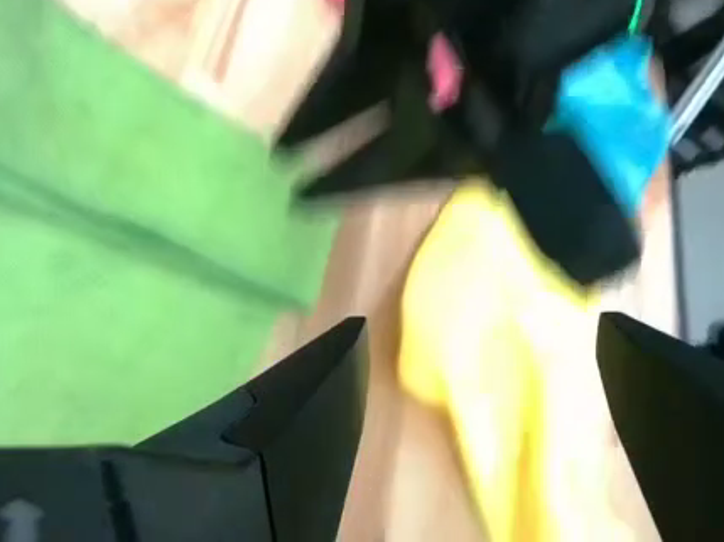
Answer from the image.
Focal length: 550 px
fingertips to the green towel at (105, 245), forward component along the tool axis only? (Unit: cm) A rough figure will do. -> 14 centimetres along the approach axis.
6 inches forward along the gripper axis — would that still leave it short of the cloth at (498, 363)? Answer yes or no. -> yes
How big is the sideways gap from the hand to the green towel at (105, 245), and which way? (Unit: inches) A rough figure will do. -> Close to 6 inches to the left.
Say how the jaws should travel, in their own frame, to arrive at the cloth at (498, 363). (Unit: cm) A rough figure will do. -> Go 4 centimetres to the right, 15 centimetres down and 22 centimetres forward.
